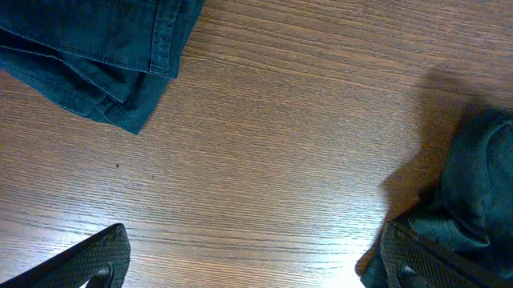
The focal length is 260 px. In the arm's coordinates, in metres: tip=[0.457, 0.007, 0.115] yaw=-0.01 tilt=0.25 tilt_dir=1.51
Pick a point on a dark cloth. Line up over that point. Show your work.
Dark cloth: pixel (463, 218)
Going straight down, the gripper lands at: (254, 155)
Gap right in the picture ≈ 0.174 m
Gap up in the picture ≈ -0.050 m
Picture right, in the arm's axes = (cos(yaw), sin(yaw)) = (cos(-0.01), sin(-0.01)) = (1.000, -0.010)
Picture up, in the arm's axes = (-sin(yaw), cos(yaw)) = (0.010, 1.000)
Move = gap right × picture right + gap up × picture up = 0.174 × (1.000, -0.010) + (-0.050) × (0.010, 1.000) = (0.173, -0.052) m
New position = tip + move = (0.457, 0.007) + (0.173, -0.052) = (0.630, -0.045) m
Length of the move = √(0.173² + (-0.052)²) = 0.181 m
Lined up already (within 0.02 m)? 0.181 ≥ 0.02, so no
